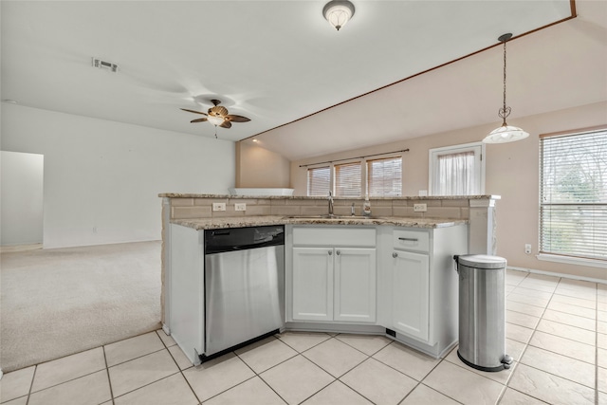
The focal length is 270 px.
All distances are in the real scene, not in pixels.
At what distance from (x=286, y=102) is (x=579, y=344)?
188 inches

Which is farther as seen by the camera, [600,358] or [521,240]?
[521,240]

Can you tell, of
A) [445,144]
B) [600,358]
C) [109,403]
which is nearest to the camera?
[109,403]

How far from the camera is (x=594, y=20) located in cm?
255

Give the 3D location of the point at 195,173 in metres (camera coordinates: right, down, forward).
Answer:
(-3.01, -0.82, 7.43)

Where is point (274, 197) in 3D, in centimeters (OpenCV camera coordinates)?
(-28, -5, 261)

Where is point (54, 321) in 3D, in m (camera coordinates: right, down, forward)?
(-2.14, 1.02, 2.29)

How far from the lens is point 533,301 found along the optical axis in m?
2.86

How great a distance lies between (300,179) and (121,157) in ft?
15.7

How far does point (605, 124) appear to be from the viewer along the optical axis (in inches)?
138

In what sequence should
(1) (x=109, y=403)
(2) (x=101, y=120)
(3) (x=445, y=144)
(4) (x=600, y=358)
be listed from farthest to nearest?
(2) (x=101, y=120) → (3) (x=445, y=144) → (4) (x=600, y=358) → (1) (x=109, y=403)

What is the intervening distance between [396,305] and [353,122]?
4.59m

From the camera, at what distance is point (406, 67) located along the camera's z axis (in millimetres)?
3547

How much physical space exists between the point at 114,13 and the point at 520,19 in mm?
3934

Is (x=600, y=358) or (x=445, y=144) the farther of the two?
(x=445, y=144)

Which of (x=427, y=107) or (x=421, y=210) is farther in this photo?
(x=427, y=107)

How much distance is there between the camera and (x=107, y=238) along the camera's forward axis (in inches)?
241

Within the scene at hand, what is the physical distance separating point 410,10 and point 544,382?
302 cm

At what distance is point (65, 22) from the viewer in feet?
9.03

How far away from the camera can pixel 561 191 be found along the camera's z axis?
3.89 m

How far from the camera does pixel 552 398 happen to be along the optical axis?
1416 millimetres

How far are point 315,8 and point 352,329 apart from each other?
9.34ft

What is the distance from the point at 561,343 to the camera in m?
1.98
